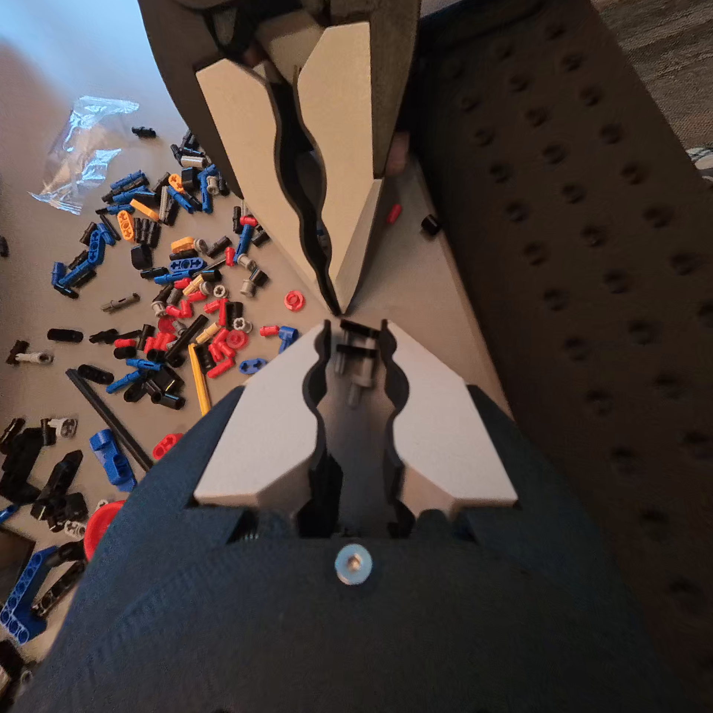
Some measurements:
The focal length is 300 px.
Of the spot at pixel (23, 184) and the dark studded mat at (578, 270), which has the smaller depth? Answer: The dark studded mat at (578, 270)
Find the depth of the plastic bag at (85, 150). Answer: About 0.213 meters
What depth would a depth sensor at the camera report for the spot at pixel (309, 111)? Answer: About 0.104 meters
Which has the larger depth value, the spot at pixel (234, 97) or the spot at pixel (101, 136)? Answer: The spot at pixel (101, 136)
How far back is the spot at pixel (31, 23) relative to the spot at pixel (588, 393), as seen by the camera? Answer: About 0.145 meters
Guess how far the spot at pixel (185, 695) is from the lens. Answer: About 0.037 meters
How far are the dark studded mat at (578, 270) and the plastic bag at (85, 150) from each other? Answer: About 0.319 meters
